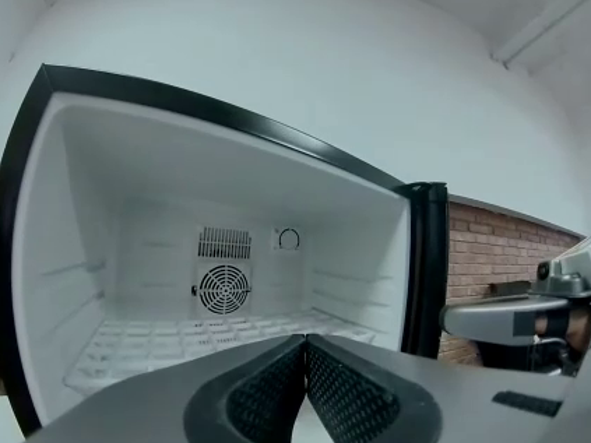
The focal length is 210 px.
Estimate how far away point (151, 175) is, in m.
0.186
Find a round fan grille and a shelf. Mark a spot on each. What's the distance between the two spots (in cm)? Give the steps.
Round fan grille: at (225, 289), depth ≈ 32.0 cm
Shelf: at (165, 337), depth ≈ 21.4 cm
Offset in the image plane ≈ 5.5 cm
Depth offset = 32.0 − 21.4 = 10.6 cm
Straight-line distance = √(offset in the image plane² + depth offset²) = √(5.5² + 10.6²) = 11.9 cm
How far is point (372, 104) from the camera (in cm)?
78.0
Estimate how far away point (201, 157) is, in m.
0.156
